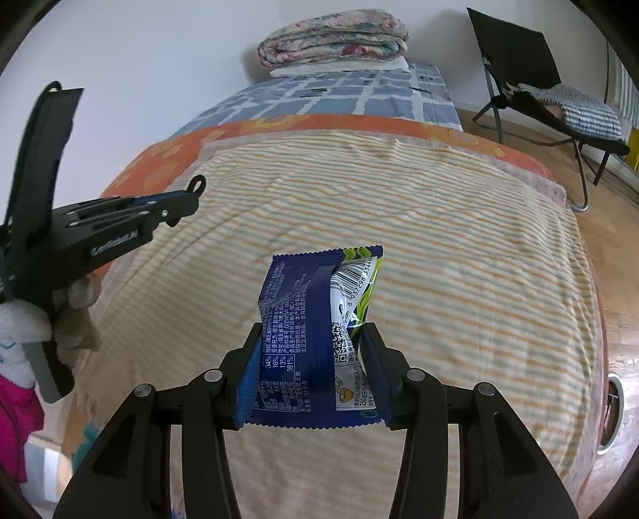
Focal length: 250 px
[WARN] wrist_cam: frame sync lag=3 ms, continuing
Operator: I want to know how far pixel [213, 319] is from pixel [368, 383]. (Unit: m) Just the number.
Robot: 0.151
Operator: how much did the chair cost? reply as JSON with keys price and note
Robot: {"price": null, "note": "can't tell the price from a photo"}
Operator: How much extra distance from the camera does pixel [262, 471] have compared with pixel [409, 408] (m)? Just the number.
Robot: 0.060
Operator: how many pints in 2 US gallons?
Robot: 16 US pints
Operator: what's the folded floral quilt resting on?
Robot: It's on top of something white, on the bed with the blue checked cover.
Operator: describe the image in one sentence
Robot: A gripper holds a packet over a round surface covered with a striped cloth, while a gloved hand holds another black gripper at the left and a bed and a chair stand in the background.
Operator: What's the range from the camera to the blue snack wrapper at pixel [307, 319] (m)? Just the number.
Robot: 0.099
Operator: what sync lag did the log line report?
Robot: 3 ms
